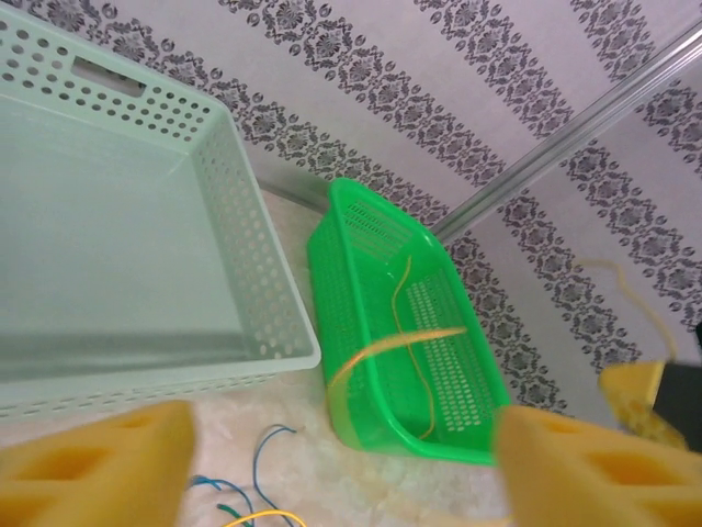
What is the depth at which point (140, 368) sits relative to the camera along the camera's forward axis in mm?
343

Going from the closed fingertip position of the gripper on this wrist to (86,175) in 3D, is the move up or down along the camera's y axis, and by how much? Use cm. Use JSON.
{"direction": "up", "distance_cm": 12.2}

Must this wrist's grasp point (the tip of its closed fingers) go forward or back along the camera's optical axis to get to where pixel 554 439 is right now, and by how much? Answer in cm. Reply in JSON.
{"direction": "back", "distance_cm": 2.0}

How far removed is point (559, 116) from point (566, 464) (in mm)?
796

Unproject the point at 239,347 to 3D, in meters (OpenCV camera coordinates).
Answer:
(-0.102, 0.078, 0.422)

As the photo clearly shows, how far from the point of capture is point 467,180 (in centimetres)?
80.8

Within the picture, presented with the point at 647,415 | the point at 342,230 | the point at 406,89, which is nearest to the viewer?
the point at 647,415

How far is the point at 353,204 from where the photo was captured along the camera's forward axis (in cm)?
61.9

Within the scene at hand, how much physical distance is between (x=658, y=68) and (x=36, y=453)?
87.6 cm

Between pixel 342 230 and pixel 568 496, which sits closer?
pixel 568 496

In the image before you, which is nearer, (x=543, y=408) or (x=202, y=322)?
(x=202, y=322)

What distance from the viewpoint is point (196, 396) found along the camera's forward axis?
0.361 metres

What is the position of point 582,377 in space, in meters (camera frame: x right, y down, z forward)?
(0.376, 0.172, 0.672)

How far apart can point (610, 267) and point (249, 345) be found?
57.9cm

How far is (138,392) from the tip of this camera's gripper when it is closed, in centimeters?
24.8

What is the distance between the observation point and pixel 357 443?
431 mm

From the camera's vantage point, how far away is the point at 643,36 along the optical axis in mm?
637

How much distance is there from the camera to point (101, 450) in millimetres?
71

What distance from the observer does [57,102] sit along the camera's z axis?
41.9 cm

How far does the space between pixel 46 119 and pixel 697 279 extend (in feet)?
2.695

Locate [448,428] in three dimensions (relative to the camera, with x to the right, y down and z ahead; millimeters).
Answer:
(138, 213, 569)

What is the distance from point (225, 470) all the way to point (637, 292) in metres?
0.630

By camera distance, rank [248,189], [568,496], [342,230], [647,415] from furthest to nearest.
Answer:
[342,230]
[248,189]
[647,415]
[568,496]

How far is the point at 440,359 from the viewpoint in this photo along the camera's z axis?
62.2cm

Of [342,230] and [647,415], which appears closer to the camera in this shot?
[647,415]

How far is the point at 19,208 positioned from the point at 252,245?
19.7 cm

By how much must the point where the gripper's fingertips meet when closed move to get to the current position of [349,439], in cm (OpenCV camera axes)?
(0.5, 13.9, 34.0)
